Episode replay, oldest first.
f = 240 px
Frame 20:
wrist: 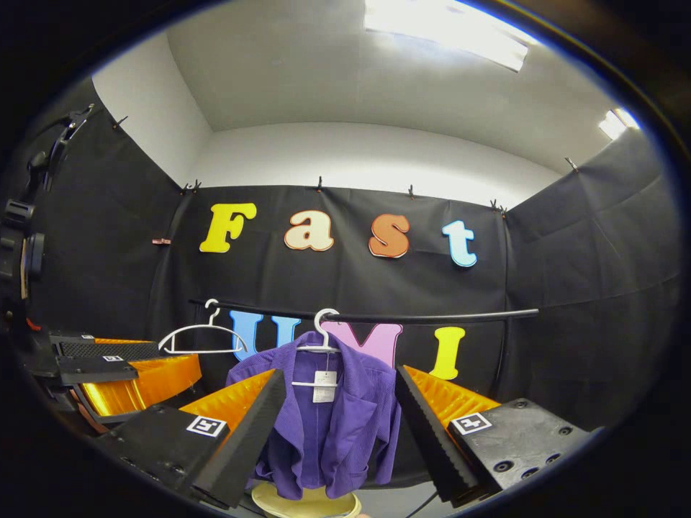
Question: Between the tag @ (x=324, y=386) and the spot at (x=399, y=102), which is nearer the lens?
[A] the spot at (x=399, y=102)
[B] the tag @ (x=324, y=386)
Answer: [B]

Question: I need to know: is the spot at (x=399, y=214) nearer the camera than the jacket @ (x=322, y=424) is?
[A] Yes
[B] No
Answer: [B]

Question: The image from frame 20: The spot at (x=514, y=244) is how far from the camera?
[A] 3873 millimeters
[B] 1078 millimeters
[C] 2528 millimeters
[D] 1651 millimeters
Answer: [B]

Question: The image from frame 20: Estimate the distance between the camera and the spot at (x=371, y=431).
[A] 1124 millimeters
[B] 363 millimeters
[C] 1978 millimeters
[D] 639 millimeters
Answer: [B]

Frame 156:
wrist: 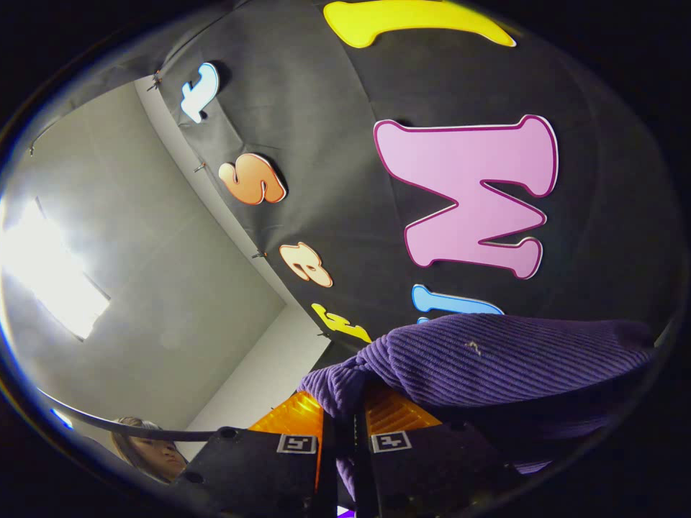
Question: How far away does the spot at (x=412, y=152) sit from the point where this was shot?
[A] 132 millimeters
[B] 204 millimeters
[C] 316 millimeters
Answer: [C]

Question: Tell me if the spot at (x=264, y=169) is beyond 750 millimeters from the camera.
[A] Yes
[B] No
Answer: [B]

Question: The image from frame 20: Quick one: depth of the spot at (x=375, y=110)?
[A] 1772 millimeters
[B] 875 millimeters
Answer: [A]

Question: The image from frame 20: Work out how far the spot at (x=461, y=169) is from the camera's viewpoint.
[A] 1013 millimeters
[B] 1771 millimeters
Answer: [B]

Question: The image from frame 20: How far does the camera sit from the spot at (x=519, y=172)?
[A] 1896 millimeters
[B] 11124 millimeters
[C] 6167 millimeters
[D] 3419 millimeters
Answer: [A]

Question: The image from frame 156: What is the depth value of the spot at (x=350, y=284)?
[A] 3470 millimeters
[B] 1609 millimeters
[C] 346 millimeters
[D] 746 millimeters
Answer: [D]

